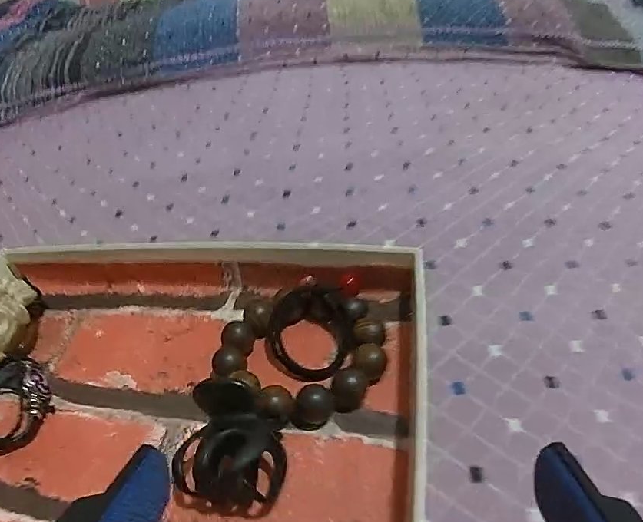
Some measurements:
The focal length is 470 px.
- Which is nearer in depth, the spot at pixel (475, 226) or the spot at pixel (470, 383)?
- the spot at pixel (470, 383)
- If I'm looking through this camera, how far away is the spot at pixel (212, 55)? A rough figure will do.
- 80 cm
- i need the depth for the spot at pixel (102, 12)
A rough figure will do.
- 112 cm
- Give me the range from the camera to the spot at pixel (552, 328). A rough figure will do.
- 27 cm
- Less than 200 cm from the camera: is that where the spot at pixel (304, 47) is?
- yes
